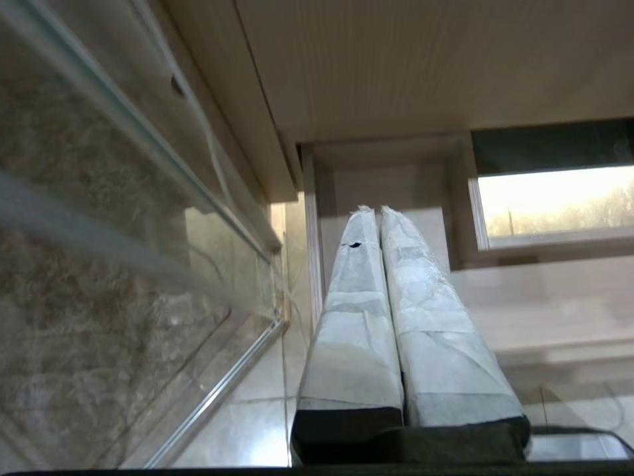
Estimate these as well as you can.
- depth separation the spot at pixel [128, 52] to the spot at pixel [188, 96]: 7.3 cm
- the spot at pixel [158, 28] depth from viewpoint: 32.2 cm
- the spot at pixel [109, 63] depth from viewpoint: 33.7 cm
